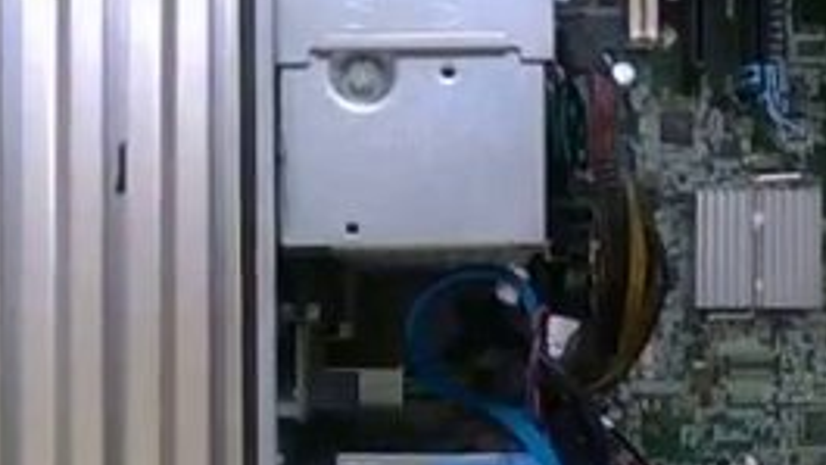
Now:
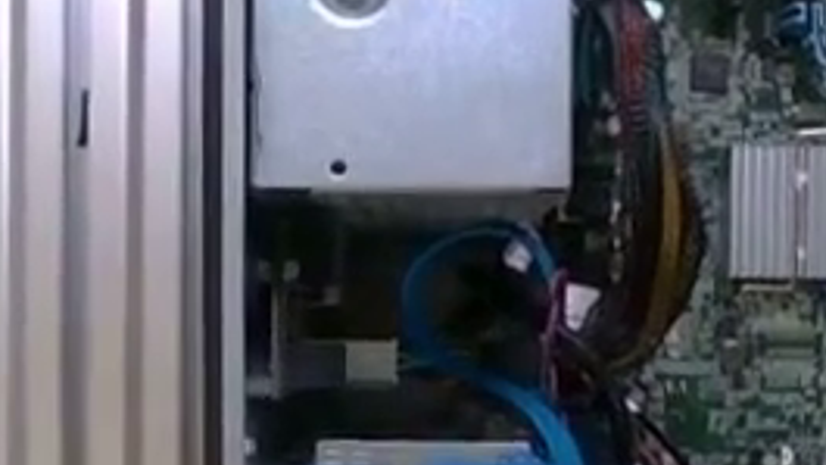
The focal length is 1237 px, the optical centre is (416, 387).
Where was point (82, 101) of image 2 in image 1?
[120, 154]
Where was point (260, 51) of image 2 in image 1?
[286, 132]
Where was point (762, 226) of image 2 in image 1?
[724, 261]
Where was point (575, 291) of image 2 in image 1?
[557, 322]
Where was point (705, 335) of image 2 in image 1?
[677, 358]
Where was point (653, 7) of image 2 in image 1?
[623, 72]
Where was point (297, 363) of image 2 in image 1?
[317, 389]
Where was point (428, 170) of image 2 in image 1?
[427, 229]
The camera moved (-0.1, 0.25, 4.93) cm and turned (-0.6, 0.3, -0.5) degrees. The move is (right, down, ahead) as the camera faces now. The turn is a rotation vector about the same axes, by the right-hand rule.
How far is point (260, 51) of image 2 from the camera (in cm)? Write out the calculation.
Match in image 1: (286, 132)
Lens distortion: small
Corrected for the turn = (286, 132) rotated by (0.6, -0.3, 0.5) degrees = (281, 117)
Disparity in y = 117 - 51 = 66 px
Pixels from centre = 117 - 387 = -270 px
Depth = (focal length × move down - pixels from centre × move ahead) / disparity = (1237 × 0.25 - (-270) × 4.93) / 66 = (309.25 - (-1331.1)) / 66 = 1640.35 / 66 = 24.9 cm
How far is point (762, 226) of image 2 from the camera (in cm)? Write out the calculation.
Match in image 1: (724, 261)
Lens distortion: small
Corrected for the turn = (724, 261) rotated by (0.6, -0.3, 0.5) degrees = (719, 251)
Disparity in x = 719 - 762 = -43 px
Pixels from centre = 719 - 416 = 303 px
Depth = (focal length × move right - pixels from centre × move ahead) / disparity = (1237 × (-0.1) - 303 × 4.93) / (-43) = (-123.7 - 1493.79) / (-43) = -1617.49 / (-43) = 37.6 cm
